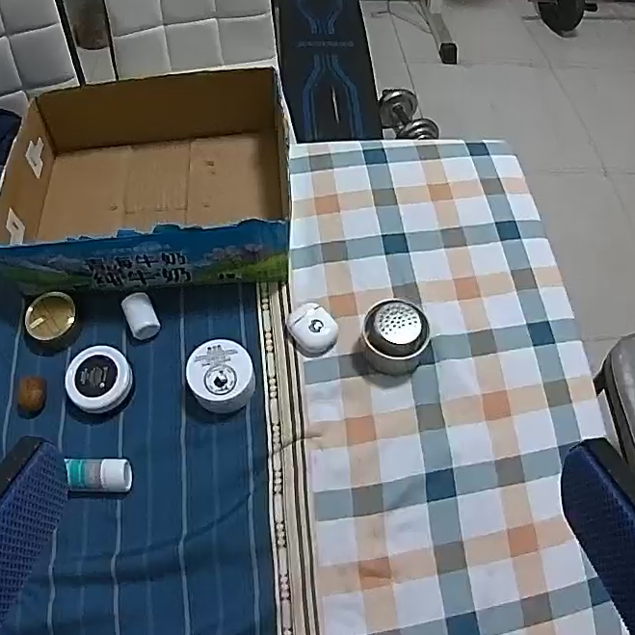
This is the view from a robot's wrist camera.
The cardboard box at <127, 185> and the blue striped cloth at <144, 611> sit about 51.1 cm from each other.
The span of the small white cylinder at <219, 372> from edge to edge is 6.8 cm.
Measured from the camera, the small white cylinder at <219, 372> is 56.8 cm away.
